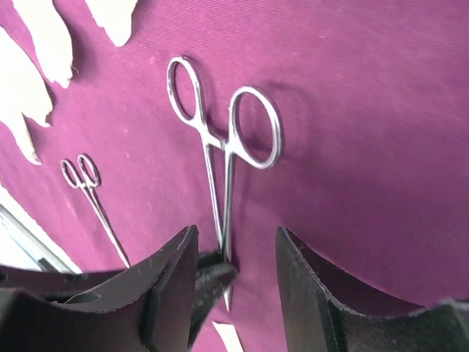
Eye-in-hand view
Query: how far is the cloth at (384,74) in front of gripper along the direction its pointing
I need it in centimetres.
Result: 0.8 cm
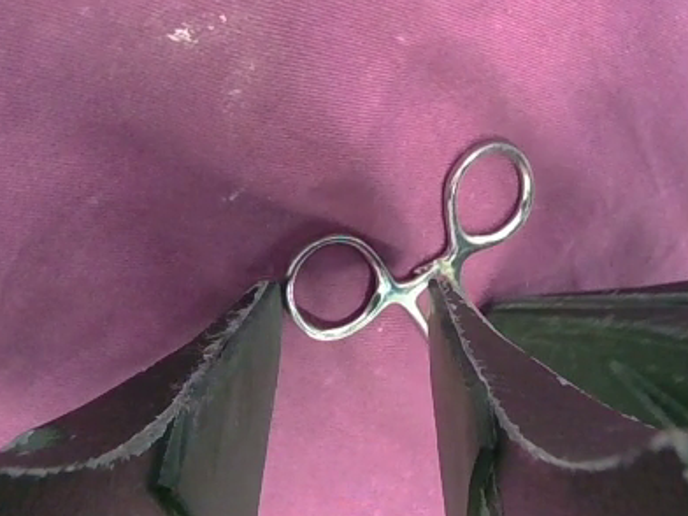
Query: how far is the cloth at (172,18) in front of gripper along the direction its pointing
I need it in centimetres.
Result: 1.6 cm
